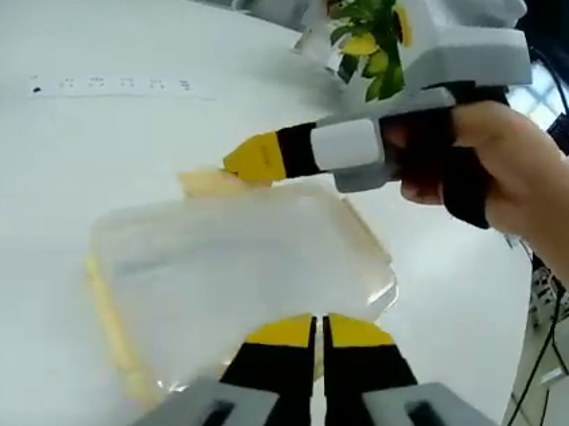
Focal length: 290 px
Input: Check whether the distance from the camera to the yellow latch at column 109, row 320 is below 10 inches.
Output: yes
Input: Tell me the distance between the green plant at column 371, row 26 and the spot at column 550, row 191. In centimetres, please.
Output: 43.7 centimetres
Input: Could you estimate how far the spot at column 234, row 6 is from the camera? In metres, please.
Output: 2.248 metres
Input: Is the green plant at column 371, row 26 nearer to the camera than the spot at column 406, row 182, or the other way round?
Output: the spot at column 406, row 182
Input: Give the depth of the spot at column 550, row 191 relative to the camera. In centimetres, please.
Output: 8.5 centimetres
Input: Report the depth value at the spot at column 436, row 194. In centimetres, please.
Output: 14.4 centimetres
